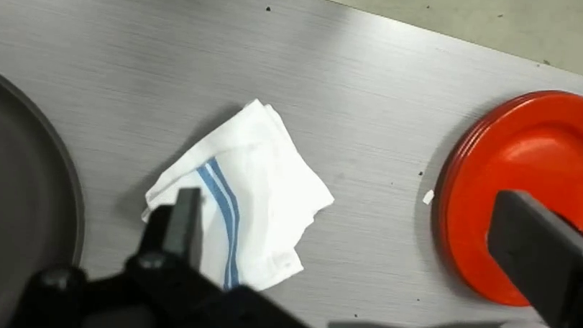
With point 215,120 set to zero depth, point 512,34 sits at 44.9 inches.
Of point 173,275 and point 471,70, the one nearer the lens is point 173,275.
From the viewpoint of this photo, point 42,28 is 18.1 inches away.
